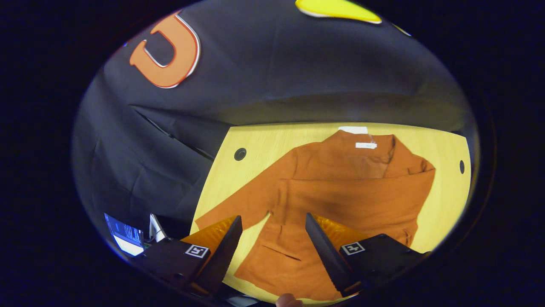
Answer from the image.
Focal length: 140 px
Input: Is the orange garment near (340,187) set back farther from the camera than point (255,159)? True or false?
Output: False
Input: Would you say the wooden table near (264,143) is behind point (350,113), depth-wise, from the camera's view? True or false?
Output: True
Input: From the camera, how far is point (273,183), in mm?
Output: Roughly 378 millimetres
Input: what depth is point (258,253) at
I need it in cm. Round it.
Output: Roughly 28 centimetres
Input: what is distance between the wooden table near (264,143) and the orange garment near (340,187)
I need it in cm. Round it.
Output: Roughly 30 centimetres
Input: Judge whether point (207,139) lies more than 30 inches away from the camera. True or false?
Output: False
